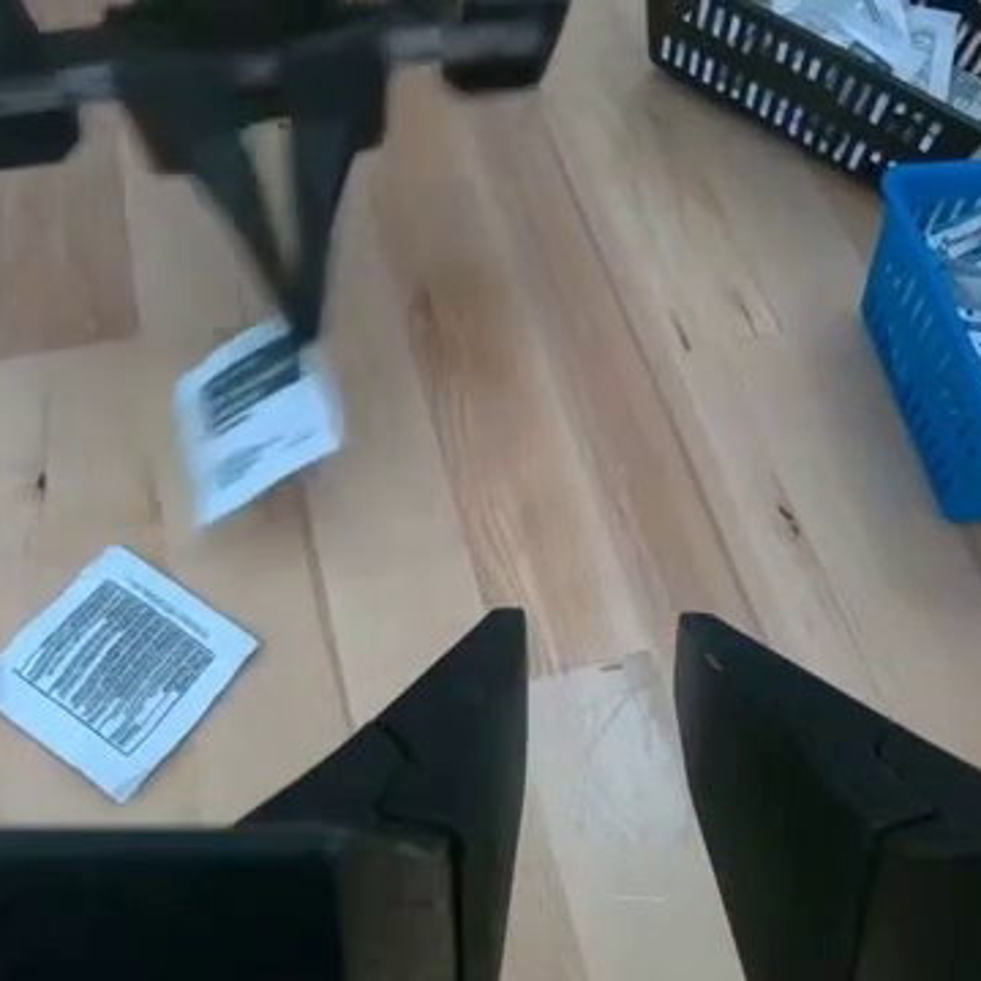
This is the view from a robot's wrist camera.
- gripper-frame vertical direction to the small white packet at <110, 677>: down
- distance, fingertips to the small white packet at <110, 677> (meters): 0.176
